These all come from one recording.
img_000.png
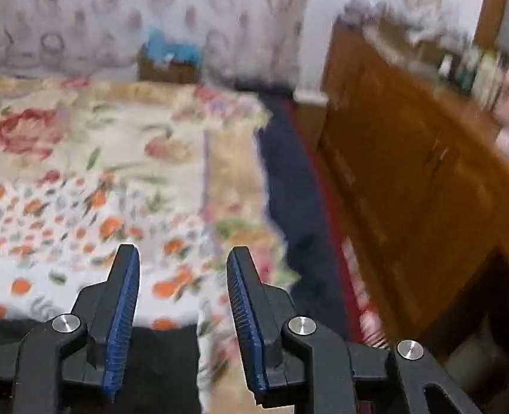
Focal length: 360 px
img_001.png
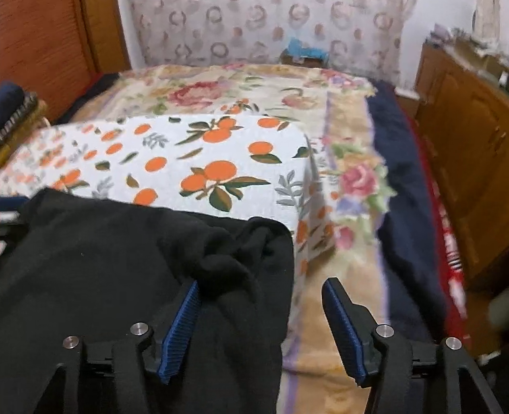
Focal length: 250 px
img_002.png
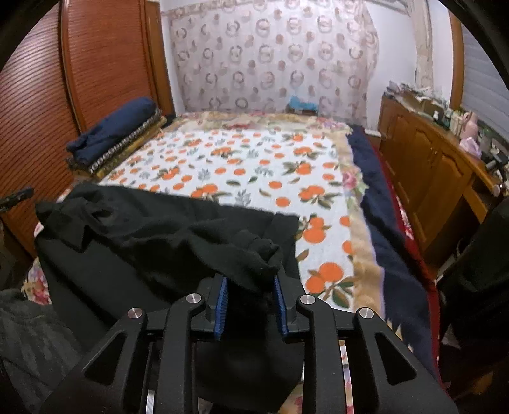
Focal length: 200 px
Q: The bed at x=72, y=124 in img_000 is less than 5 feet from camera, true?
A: yes
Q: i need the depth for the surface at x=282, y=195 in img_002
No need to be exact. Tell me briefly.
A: Looks like 1 foot.
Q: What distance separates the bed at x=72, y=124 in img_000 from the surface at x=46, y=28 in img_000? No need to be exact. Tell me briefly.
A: About 4 feet, straight-line.
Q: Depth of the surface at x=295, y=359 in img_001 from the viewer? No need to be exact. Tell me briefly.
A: 1 foot.
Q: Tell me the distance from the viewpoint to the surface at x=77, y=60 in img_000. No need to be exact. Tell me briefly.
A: 6 feet.
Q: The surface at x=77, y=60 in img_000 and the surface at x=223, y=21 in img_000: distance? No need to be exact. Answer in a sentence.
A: It comes to 3 feet.
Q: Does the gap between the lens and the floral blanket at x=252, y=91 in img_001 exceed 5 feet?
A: no
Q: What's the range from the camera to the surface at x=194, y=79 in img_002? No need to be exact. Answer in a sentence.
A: That's 6 feet.
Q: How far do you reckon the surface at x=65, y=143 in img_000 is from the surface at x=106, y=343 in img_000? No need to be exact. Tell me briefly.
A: Somewhere around 3 feet.
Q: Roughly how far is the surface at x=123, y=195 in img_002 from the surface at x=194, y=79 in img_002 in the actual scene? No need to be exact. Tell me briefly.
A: About 7 feet.
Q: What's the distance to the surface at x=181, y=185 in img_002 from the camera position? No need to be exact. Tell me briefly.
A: Close to 1 foot.
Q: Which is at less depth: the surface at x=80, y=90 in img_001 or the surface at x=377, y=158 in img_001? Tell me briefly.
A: The surface at x=377, y=158 in img_001, I think.
